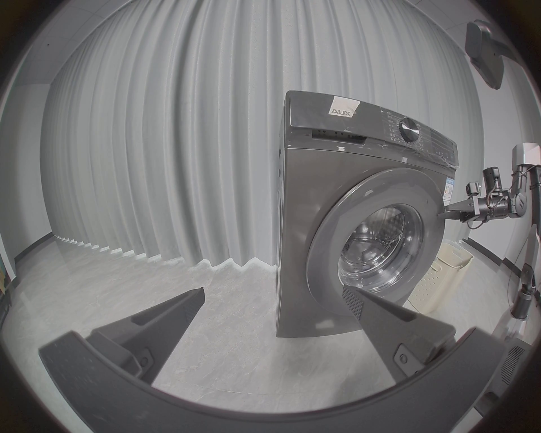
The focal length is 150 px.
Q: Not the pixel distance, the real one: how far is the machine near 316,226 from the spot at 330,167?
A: Somewhere around 135 mm.
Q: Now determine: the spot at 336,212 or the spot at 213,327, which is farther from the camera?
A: That would be the spot at 213,327.
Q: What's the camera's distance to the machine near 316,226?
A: Looks like 328 mm.
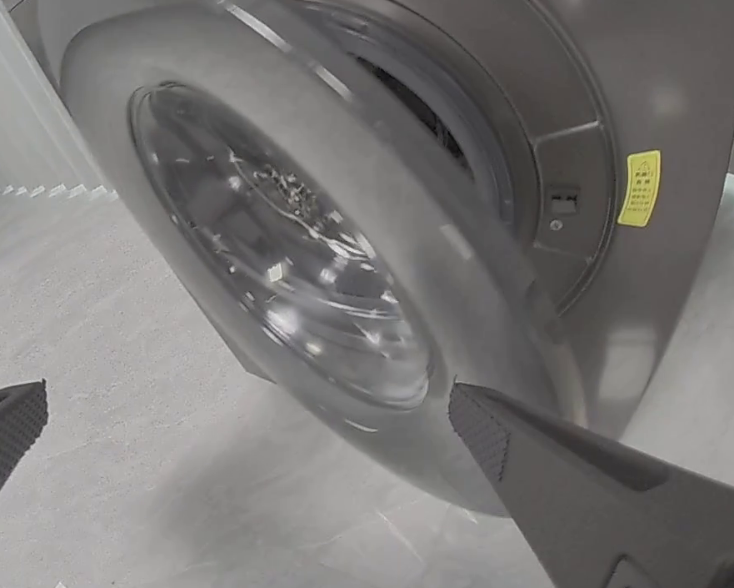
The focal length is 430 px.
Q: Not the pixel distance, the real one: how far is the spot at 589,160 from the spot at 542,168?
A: Somewhere around 30 mm.
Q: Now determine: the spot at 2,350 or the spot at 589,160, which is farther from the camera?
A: That would be the spot at 2,350.
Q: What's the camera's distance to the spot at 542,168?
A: Looks like 267 mm.
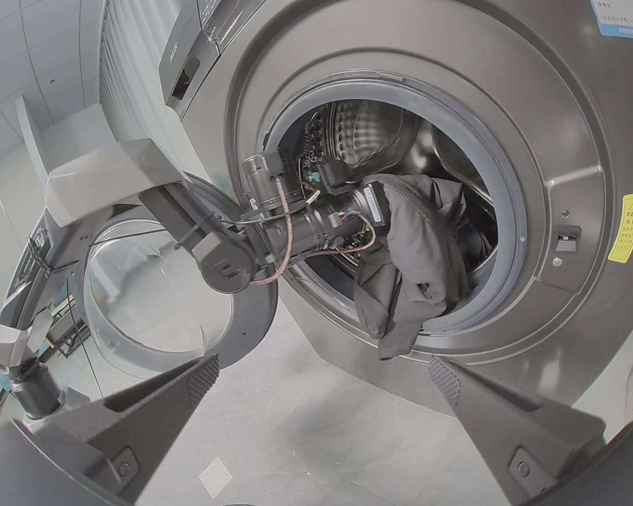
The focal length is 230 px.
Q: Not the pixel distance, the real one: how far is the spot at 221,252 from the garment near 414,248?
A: Somewhere around 195 mm.
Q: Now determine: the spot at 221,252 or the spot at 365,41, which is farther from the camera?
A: That would be the spot at 221,252.
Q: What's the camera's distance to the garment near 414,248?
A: Looks like 227 mm.
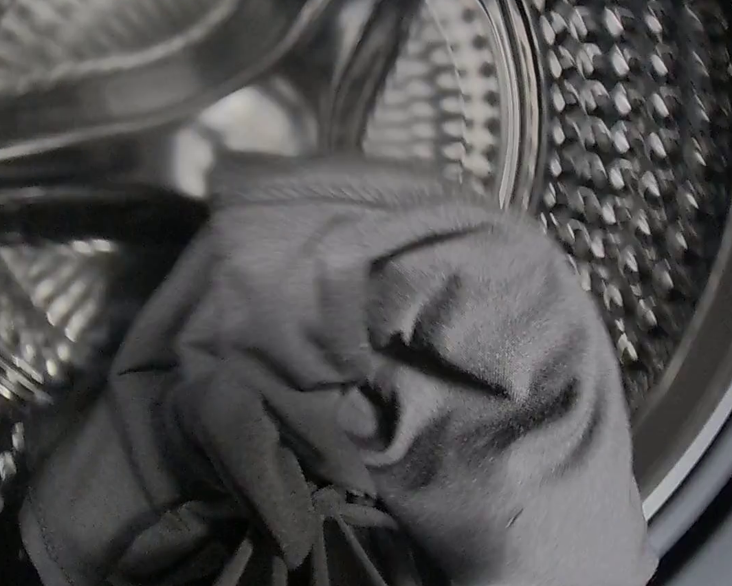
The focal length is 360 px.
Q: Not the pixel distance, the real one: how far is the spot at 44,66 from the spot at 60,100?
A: Somewhere around 23 mm.
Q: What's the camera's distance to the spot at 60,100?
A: Looks like 131 mm.
